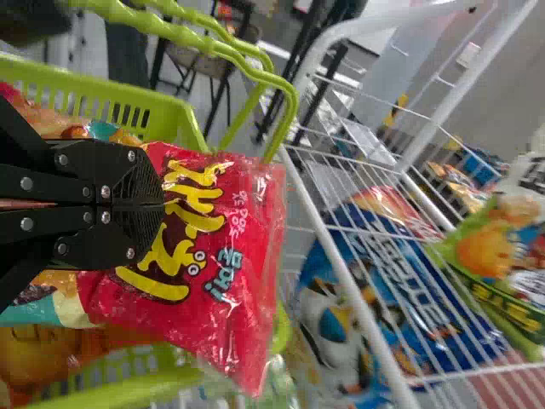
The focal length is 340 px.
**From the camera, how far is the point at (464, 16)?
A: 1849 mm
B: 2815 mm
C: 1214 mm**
A

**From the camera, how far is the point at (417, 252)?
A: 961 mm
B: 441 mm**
B

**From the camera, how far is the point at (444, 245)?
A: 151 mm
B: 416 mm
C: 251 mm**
B

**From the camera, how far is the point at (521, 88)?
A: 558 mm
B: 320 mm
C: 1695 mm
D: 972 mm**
C

